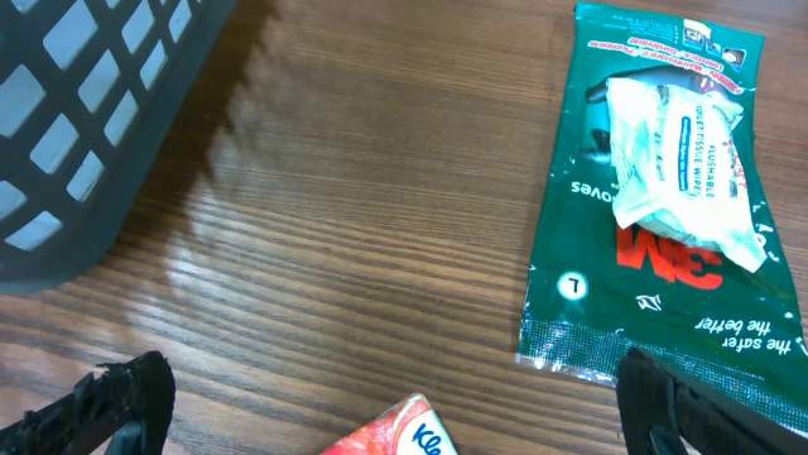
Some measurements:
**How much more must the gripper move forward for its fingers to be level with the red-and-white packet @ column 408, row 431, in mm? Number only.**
48

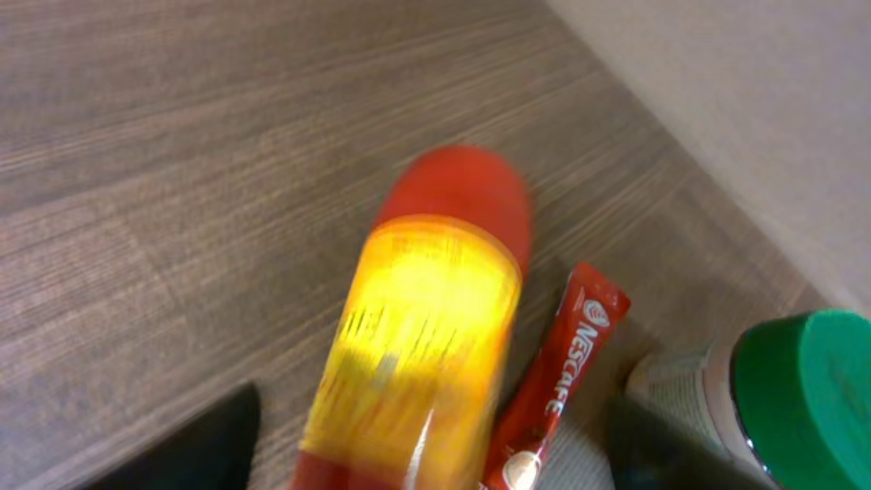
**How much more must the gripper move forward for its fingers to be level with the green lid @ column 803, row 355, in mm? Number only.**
43

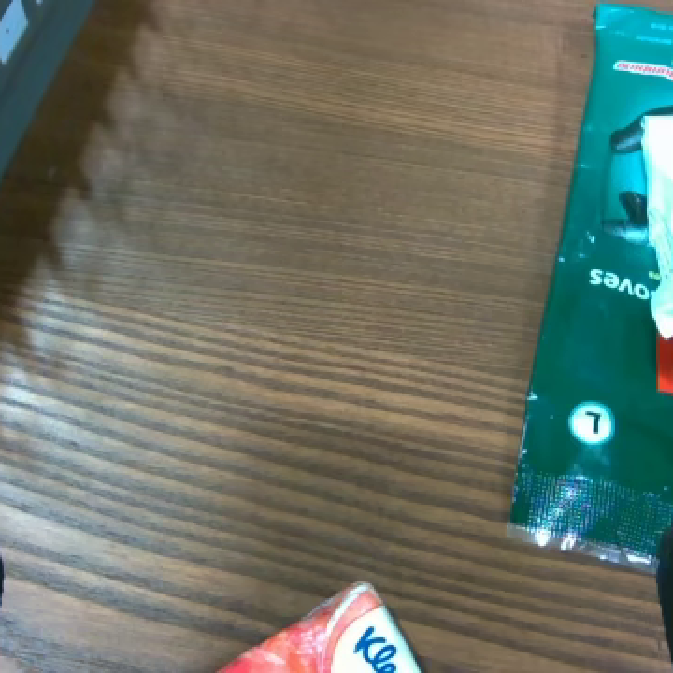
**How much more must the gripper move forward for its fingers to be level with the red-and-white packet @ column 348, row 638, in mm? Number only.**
48

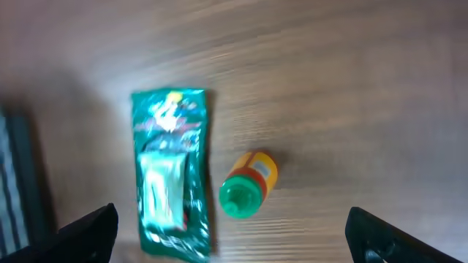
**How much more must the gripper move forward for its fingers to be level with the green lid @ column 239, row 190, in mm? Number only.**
105

